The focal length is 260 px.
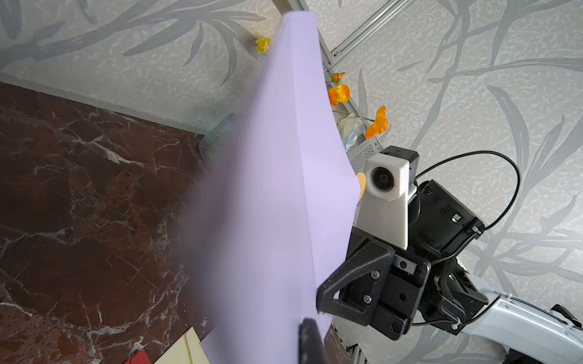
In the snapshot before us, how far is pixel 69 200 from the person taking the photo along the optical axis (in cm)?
35.4

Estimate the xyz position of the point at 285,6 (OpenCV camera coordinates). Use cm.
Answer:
(-1.3, -36.5, 59.0)

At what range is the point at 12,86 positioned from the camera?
0.375m

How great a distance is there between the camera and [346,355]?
2.376ft

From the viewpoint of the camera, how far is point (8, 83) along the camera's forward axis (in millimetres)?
380

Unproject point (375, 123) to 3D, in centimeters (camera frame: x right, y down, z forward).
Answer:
(18.0, -11.7, 56.4)

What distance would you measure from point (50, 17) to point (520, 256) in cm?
105.0

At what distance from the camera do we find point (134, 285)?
0.363 m

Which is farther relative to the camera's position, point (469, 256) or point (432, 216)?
point (469, 256)

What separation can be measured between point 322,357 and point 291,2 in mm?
598

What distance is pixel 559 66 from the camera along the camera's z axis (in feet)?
2.109

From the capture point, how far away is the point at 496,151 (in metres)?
0.658

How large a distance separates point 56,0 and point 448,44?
854 millimetres

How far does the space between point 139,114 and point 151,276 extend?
35.3 centimetres

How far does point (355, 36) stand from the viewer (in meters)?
0.803

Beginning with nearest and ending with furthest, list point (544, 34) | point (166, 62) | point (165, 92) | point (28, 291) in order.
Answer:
point (28, 291), point (166, 62), point (165, 92), point (544, 34)

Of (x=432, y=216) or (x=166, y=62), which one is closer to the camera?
(x=432, y=216)

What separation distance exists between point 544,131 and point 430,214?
63.4 centimetres

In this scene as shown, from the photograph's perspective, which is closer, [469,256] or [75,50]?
[75,50]

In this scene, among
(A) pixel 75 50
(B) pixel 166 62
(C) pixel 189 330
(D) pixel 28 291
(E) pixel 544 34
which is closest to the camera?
(D) pixel 28 291

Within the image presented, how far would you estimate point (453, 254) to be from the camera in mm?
288

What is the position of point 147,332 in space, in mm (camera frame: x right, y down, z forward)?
(-184, 180, 342)

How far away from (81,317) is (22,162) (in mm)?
194
